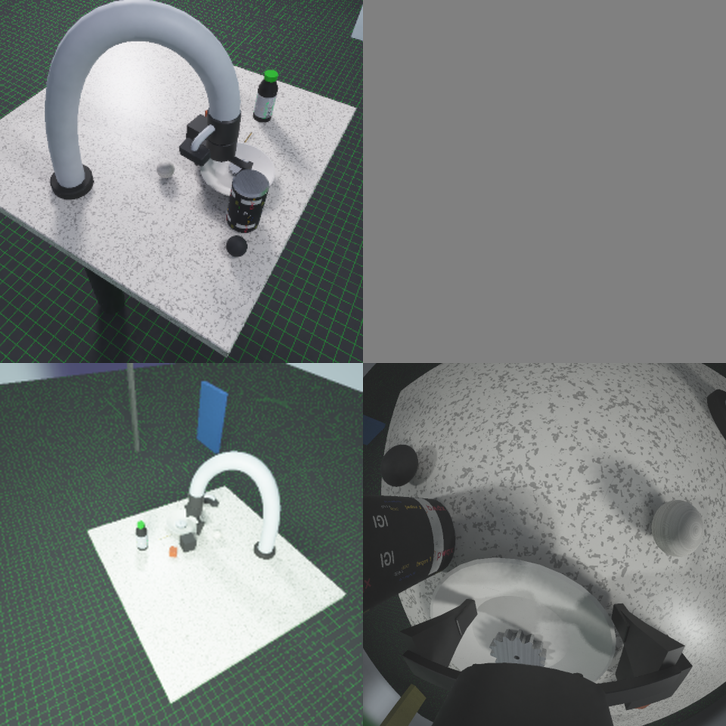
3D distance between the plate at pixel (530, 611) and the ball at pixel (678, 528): 12.0 cm
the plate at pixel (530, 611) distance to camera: 12.6 cm
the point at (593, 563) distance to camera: 11.9 cm
